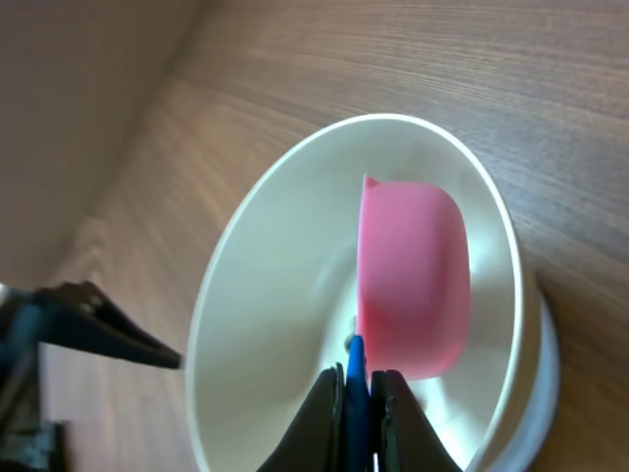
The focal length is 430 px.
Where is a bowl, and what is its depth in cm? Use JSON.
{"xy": [277, 303], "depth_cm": 24.2}
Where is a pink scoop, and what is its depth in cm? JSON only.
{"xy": [413, 270], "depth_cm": 12.5}
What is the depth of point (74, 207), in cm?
80.2
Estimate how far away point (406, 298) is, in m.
0.124
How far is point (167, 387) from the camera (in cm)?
41.5
